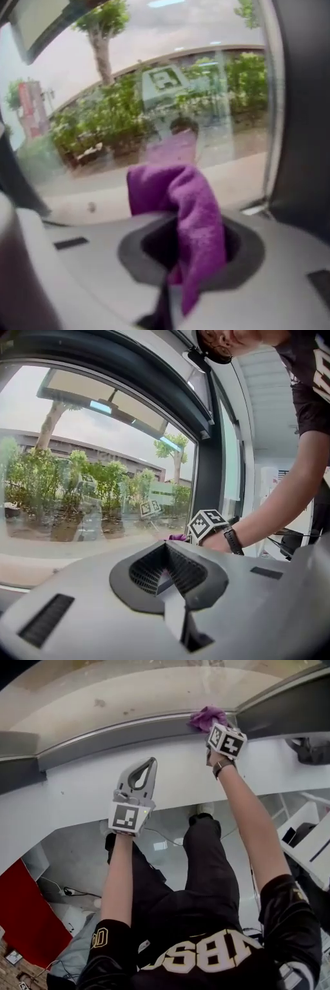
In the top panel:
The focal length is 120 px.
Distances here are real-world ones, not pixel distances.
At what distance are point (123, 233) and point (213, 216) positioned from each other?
56mm

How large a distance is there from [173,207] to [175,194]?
0.012 m

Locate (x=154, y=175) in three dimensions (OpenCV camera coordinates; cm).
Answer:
(-0.9, 0.9, 10.3)

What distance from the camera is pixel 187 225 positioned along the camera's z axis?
0.074 meters

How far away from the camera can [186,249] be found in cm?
7.4

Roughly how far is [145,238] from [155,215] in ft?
0.081

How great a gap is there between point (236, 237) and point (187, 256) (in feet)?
0.122

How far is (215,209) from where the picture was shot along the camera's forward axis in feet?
0.239

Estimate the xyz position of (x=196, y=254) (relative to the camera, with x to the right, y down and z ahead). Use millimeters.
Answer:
(18, 60, 67)

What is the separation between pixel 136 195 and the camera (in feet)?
0.373

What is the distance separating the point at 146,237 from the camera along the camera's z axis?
0.066m

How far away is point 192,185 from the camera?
0.289 ft

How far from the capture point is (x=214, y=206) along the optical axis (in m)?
0.075

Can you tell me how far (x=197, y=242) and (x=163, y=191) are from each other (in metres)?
0.048

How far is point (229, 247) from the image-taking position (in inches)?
2.55

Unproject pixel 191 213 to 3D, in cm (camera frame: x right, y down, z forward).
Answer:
(1.7, 3.3, 7.6)

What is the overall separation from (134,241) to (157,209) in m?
0.046

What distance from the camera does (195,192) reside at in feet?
0.269
